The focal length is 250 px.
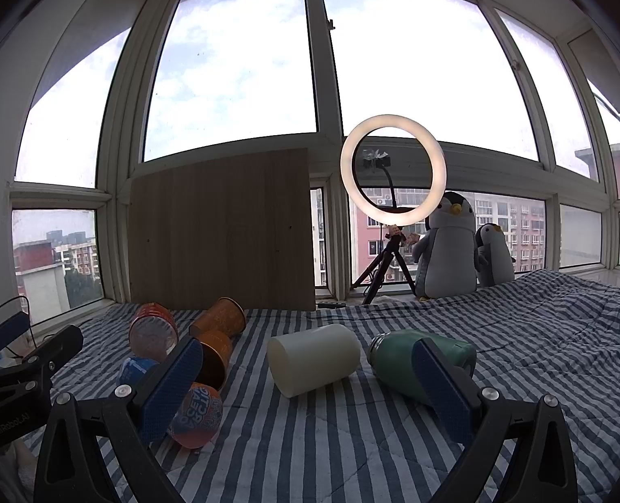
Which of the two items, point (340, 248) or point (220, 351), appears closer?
point (220, 351)

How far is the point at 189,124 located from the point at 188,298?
538mm

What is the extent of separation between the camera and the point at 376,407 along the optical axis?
0.221 m

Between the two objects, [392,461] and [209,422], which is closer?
[392,461]

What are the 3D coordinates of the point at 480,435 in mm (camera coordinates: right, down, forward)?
(46, 48, 41)

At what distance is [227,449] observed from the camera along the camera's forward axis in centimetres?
16.3

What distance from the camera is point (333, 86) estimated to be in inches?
24.68

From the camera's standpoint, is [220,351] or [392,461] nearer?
[392,461]

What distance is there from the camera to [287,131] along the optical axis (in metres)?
0.657

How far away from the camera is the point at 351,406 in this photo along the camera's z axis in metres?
0.229

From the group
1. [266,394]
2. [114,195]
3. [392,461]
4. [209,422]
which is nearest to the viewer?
[392,461]

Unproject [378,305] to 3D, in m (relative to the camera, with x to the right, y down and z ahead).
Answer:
(0.153, 0.121, 0.539)

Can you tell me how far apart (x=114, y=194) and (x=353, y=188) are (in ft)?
2.537

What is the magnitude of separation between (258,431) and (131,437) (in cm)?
19.9

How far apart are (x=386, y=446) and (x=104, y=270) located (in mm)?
922

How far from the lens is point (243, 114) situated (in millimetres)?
655

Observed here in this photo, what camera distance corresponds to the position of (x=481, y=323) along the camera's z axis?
15.19 inches

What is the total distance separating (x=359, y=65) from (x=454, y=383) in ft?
2.892

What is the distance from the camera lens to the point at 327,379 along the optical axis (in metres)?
0.257

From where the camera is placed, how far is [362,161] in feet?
1.957

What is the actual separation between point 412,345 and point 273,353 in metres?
0.155

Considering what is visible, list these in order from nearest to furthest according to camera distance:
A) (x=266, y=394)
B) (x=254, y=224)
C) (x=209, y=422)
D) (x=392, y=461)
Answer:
(x=392, y=461), (x=209, y=422), (x=266, y=394), (x=254, y=224)

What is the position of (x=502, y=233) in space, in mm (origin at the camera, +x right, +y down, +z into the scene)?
(591, -64, 605)
